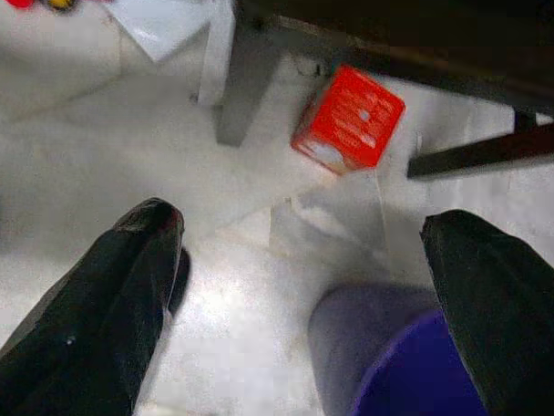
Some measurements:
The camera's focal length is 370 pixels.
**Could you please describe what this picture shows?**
A gripper's two dark fingers reach over a pale floor with a red box, a blue and grey bin-like container and part of a dark piece of furniture in view.

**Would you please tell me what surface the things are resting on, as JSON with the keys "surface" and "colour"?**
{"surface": "floor", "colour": "pale grey-white"}

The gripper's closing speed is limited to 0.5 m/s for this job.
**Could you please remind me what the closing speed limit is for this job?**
The closing speed limit is 0.5 m/s.

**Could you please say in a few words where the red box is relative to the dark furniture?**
Next to the dark furniture

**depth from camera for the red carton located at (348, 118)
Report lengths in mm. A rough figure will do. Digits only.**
528

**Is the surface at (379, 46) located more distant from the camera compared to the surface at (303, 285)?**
no

